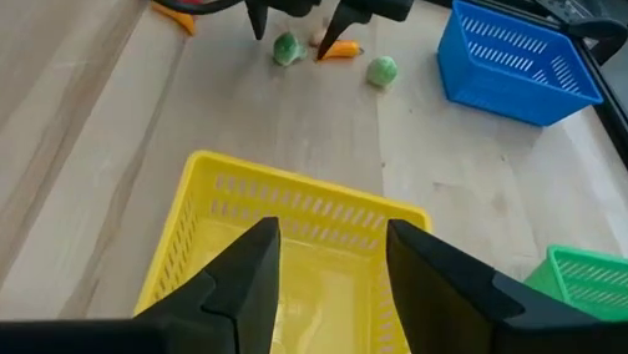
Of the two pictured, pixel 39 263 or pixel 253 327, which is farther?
pixel 39 263

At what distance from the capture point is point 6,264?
21.9cm

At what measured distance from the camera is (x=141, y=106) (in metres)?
0.307

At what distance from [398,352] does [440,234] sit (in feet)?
0.390

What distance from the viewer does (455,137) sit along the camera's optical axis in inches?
15.86

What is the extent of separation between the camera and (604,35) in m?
0.583

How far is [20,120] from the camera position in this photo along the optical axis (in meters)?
0.269

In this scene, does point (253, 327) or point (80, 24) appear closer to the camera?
point (253, 327)

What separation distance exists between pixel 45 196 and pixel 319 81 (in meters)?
0.247

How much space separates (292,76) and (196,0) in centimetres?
12.1

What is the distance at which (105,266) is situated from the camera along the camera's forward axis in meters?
0.235

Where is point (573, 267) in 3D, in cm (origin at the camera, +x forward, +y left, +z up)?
(28.8, -17.9, -6.2)

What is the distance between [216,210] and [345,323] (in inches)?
4.33

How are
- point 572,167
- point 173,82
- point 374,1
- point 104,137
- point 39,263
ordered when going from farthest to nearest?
1. point 572,167
2. point 173,82
3. point 374,1
4. point 104,137
5. point 39,263

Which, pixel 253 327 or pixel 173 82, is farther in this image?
pixel 173 82

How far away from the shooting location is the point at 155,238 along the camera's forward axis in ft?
0.835

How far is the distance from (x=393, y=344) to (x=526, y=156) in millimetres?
273

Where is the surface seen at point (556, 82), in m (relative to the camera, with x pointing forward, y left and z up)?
(0.467, -0.274, 0.107)

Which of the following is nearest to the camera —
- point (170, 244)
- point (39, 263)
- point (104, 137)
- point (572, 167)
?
point (170, 244)

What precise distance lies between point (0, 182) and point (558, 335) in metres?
0.296

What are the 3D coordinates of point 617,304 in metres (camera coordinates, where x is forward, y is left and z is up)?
(0.326, -0.235, -0.099)

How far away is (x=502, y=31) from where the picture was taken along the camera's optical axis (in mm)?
470

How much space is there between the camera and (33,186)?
247mm
